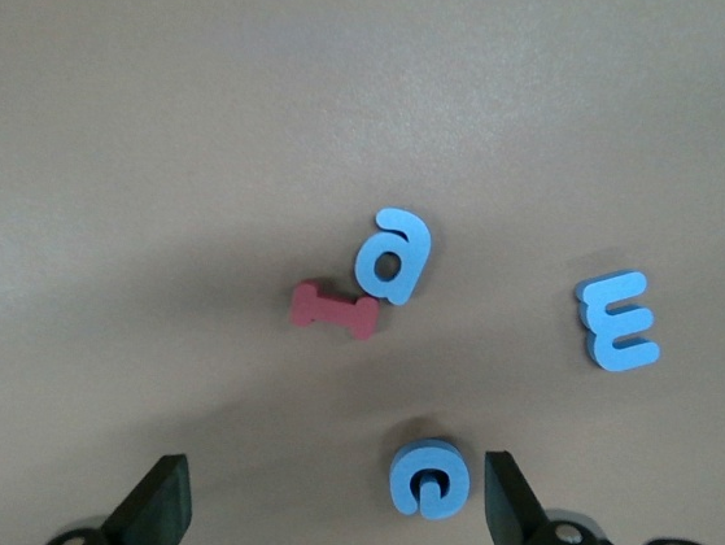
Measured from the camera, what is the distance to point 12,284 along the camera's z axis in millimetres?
193

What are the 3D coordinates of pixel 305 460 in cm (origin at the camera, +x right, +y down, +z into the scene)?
(-2.3, 7.6, 20.2)

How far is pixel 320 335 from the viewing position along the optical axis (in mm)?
194

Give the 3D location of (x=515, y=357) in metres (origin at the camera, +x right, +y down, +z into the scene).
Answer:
(0.060, 0.033, 0.194)

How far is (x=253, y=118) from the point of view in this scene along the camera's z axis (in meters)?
0.182

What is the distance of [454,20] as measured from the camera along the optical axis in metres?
0.176

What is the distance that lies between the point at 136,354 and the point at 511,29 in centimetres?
18.5

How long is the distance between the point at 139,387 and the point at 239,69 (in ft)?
0.417

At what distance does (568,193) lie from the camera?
185 millimetres

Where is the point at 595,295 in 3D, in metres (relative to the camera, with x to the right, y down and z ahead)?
(0.086, 0.008, 0.182)

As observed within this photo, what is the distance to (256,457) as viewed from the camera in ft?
0.662

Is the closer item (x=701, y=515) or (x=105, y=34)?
(x=105, y=34)

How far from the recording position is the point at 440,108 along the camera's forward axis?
0.181m

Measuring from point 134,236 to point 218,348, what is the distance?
5.3 cm

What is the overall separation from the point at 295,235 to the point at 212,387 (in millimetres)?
69

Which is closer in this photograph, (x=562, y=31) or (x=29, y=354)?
(x=562, y=31)

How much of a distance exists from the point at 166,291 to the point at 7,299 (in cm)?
6.2

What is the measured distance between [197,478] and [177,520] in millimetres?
68

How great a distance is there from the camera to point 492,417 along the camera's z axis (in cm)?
19.8

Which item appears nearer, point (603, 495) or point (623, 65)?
point (623, 65)

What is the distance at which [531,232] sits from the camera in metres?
0.187
